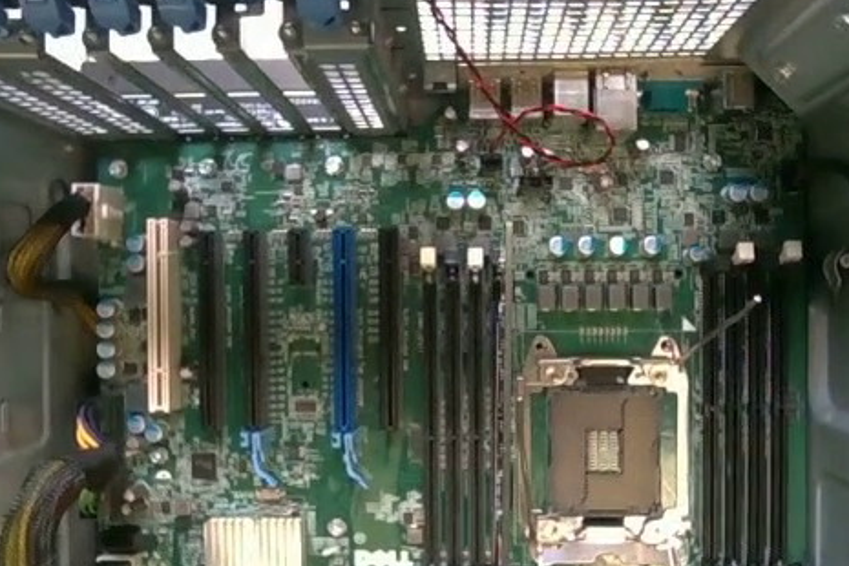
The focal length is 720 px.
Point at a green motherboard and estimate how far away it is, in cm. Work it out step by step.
Location: (429, 335)
Edges: (129, 425), (805, 376)
Size in the image = sqrt((805 - 129)**2 + (425 - 376)**2) = 678 px
Real size ~ 30.6 cm
Depth = focal length * real size / size in the image = 720 * 30.6 / 678 = 32.5 cm
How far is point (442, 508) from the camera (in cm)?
32.7
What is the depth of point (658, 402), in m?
0.32
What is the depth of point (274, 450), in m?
0.33
